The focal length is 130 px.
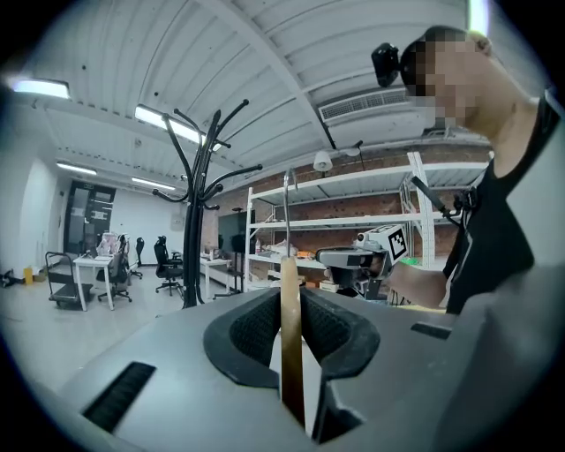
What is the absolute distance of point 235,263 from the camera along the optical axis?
2.514m

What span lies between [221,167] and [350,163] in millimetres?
2482

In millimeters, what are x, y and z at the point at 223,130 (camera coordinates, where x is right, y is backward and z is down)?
(-943, -1748, -1496)

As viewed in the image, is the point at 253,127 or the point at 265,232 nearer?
the point at 253,127

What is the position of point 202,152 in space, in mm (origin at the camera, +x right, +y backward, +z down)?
(-272, -376, -244)

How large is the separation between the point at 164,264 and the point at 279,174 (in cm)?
312.3

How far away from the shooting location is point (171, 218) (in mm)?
4249

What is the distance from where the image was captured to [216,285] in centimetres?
299.7

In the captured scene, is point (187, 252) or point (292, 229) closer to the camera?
point (187, 252)

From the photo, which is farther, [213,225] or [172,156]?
[213,225]

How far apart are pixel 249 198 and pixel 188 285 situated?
170.9cm

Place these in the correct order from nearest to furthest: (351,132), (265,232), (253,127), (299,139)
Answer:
1. (351,132)
2. (253,127)
3. (299,139)
4. (265,232)

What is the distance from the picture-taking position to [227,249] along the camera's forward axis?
252.5 centimetres

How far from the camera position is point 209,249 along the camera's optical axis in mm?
3682

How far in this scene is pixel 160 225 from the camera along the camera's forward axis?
3.888 meters

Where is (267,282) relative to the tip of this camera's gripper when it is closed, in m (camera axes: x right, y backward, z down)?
(-0.247, -1.737, 0.786)

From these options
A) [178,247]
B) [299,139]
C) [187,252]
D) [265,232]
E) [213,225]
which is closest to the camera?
[187,252]

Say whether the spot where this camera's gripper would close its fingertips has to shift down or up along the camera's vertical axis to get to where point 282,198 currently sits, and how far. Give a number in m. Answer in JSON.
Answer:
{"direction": "up", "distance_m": 0.443}

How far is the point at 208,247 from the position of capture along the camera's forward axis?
12.218 ft

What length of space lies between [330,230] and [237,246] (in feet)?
5.310

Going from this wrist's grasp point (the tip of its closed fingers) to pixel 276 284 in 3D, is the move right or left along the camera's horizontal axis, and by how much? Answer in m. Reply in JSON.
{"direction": "left", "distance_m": 0.093}

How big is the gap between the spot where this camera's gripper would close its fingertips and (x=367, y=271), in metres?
0.214

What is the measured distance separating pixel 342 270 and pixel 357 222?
99.7cm

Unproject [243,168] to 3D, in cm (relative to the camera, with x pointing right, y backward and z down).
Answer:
(-96.8, -299.8, -136.1)

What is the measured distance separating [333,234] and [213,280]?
338.4 cm

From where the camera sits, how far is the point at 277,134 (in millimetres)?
1942

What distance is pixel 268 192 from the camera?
5.734 ft
